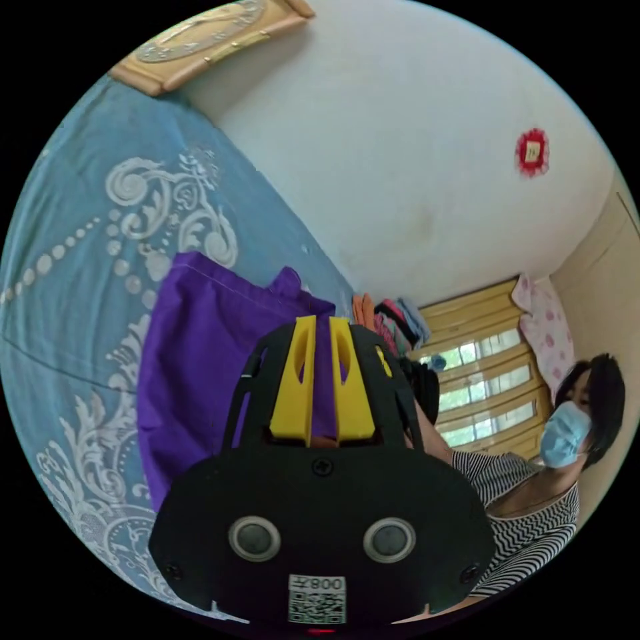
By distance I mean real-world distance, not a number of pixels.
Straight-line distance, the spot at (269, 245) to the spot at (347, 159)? 19 inches.
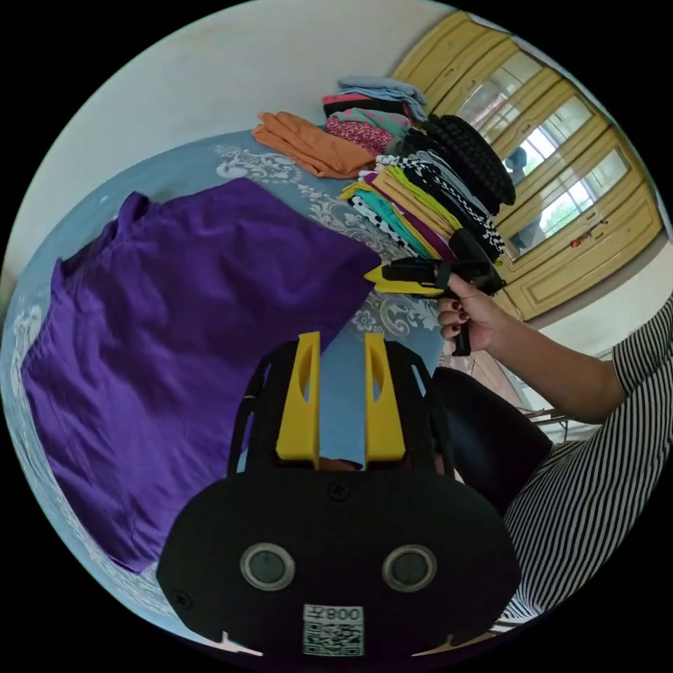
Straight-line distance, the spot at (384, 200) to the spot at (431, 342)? 17 inches.
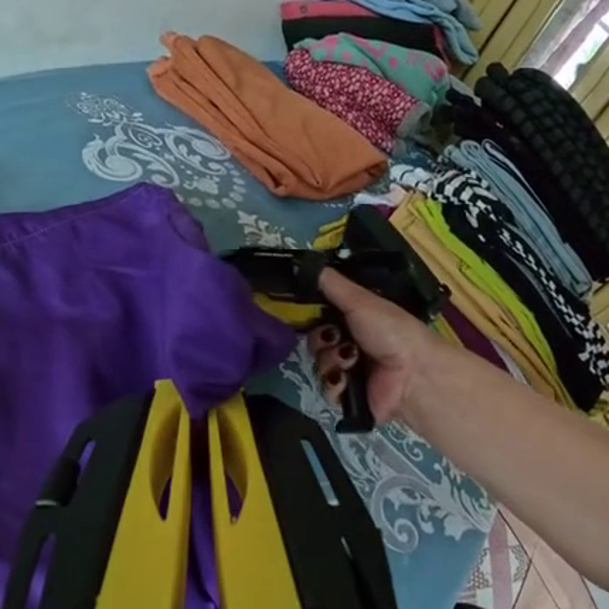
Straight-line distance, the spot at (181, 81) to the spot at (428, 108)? 28 inches.
